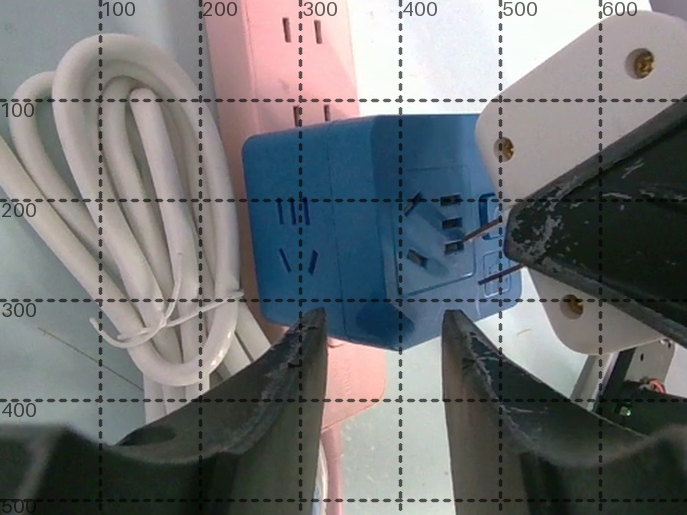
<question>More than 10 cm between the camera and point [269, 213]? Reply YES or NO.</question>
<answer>YES.</answer>
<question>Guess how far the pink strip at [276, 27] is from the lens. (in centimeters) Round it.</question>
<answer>19 cm.</answer>
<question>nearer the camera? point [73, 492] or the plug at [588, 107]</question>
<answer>Point [73, 492].</answer>
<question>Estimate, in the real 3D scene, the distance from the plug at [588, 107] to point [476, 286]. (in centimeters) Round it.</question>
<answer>6 cm.</answer>
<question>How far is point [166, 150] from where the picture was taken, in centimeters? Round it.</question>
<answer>17 cm.</answer>
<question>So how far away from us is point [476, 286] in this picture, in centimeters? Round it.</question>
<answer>17 cm.</answer>
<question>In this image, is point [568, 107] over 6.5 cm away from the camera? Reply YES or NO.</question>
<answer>YES.</answer>
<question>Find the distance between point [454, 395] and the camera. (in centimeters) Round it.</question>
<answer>11 cm.</answer>
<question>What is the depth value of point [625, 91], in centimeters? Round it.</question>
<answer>11 cm.</answer>
